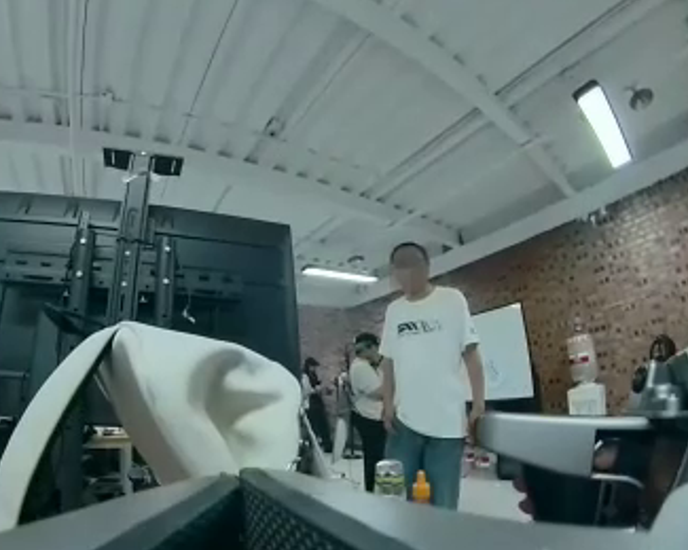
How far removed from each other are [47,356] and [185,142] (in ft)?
7.635

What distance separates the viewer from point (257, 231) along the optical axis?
3.739 ft

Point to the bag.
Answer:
(176,390)

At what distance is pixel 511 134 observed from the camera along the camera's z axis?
2.663 metres

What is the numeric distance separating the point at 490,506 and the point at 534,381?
134.2 centimetres

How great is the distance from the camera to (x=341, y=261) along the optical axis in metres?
4.894

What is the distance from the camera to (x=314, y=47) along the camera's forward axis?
188.3cm

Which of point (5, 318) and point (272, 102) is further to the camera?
point (272, 102)

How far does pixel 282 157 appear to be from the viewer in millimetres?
2866

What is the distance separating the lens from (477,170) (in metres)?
3.405

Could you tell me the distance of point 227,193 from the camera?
3174 mm

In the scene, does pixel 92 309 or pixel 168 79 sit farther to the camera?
pixel 168 79

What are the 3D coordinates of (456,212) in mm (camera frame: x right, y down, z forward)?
(1489, -822, 4357)

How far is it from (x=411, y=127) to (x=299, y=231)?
207.4cm

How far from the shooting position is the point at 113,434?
1808 millimetres

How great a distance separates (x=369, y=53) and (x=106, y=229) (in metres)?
2.023

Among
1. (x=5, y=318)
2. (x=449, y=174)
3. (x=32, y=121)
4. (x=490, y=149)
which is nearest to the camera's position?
(x=5, y=318)

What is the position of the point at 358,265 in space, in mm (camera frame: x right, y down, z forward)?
(226, -145, 4937)
